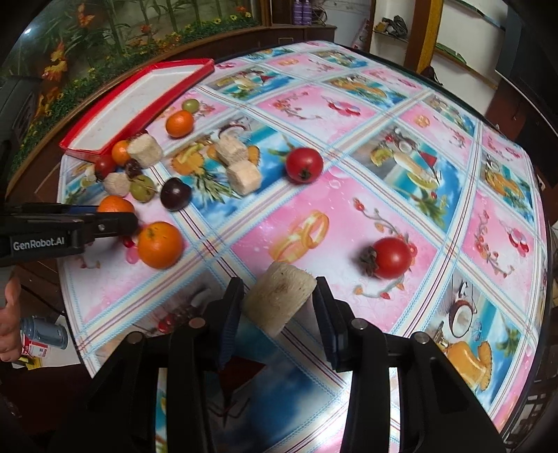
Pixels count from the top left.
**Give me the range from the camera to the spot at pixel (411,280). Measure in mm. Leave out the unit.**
134

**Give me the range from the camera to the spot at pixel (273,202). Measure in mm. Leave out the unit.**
170

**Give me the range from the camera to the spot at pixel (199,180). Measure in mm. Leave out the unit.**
186

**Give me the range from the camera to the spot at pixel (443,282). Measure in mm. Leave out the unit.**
129

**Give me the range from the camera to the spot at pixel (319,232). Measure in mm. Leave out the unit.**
155

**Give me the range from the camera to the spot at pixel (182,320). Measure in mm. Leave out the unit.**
125

